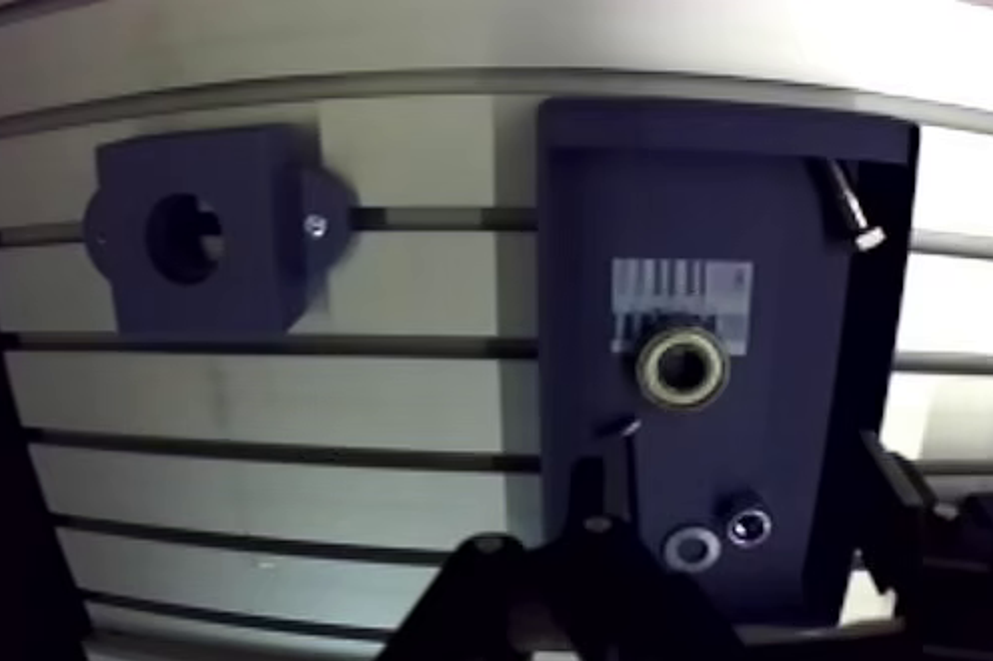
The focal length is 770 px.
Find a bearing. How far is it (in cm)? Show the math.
Pixel: (679, 367)
Endpoints: (635, 368), (727, 368)
Size in pixels = 727 - 635 = 92 px
True size: about 3.4 cm
Depth = focal length * true size / size in pixels = 770 * 3.4 / 92 = 28.5 cm
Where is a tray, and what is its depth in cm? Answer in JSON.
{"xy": [763, 219], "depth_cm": 26.5}
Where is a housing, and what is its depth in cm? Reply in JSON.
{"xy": [205, 229], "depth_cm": 26.7}
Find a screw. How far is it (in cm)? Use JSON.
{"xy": [855, 207], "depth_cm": 25.1}
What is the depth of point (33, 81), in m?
0.238
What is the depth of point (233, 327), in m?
0.257
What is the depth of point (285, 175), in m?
0.243
